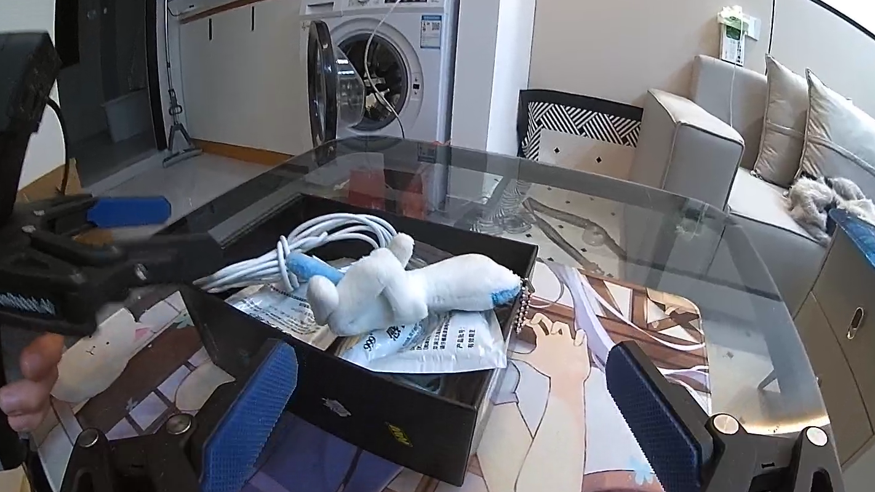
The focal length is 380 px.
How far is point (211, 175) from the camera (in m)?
1.60
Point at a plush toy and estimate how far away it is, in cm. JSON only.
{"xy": [377, 293], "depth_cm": 14.3}
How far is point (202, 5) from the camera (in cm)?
143.7
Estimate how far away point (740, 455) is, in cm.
4.9
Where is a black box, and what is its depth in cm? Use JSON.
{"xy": [425, 432], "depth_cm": 13.8}
